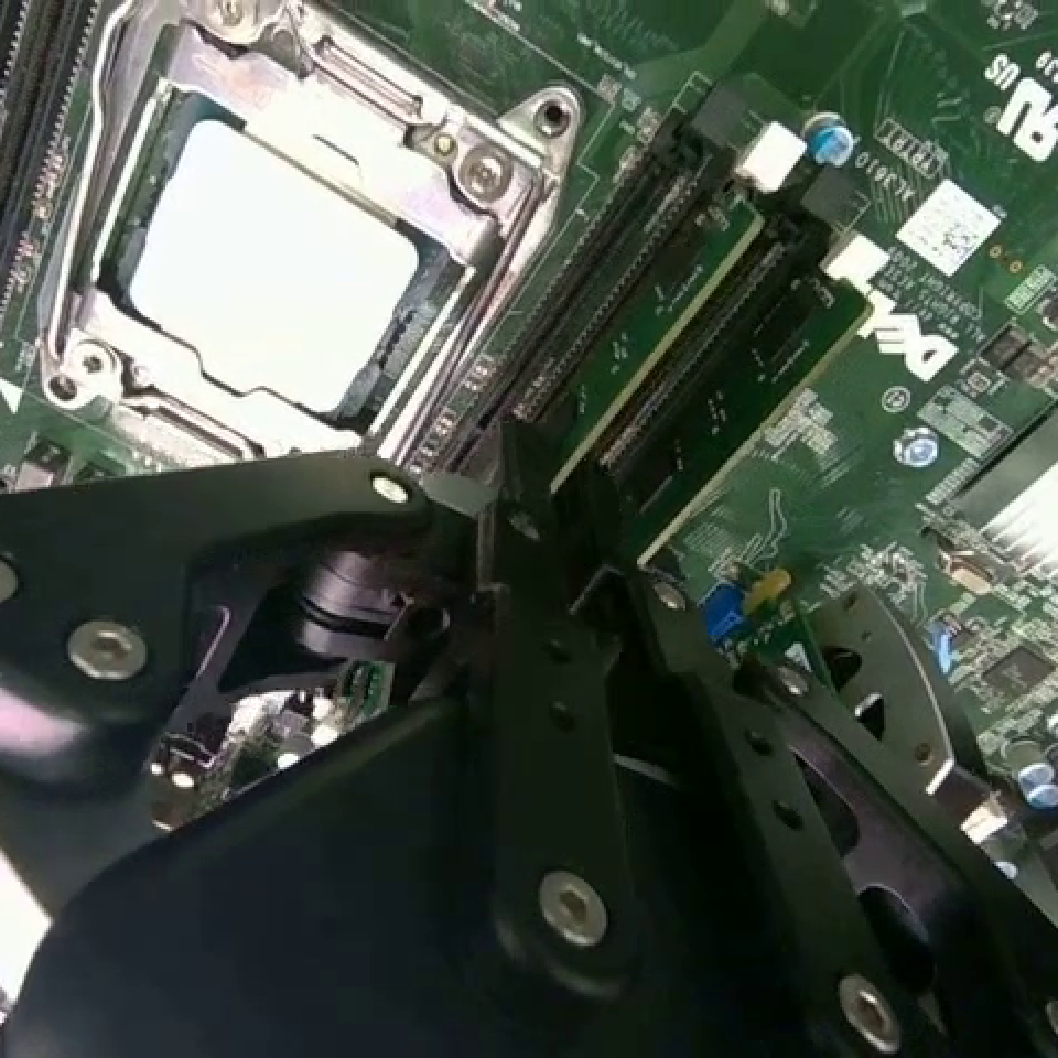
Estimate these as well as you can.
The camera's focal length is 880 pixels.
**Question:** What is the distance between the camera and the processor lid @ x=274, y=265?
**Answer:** 0.152 m

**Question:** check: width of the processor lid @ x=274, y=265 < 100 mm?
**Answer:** yes

